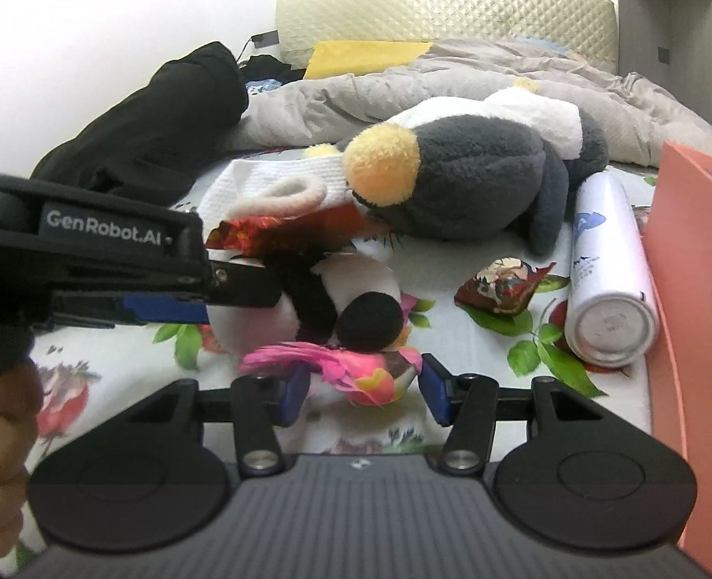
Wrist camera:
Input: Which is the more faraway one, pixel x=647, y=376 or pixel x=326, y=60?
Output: pixel x=326, y=60
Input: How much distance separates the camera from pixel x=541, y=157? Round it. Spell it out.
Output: twenty-one centimetres
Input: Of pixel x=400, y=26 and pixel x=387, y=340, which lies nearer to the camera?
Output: pixel x=387, y=340
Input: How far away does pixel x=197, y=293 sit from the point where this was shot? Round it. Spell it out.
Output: eleven centimetres
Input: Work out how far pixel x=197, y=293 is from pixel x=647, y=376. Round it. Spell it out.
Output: twenty-five centimetres
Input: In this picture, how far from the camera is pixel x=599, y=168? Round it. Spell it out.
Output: twenty-six centimetres
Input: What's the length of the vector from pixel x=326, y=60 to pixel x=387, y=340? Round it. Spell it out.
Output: one hundred sixty-four centimetres
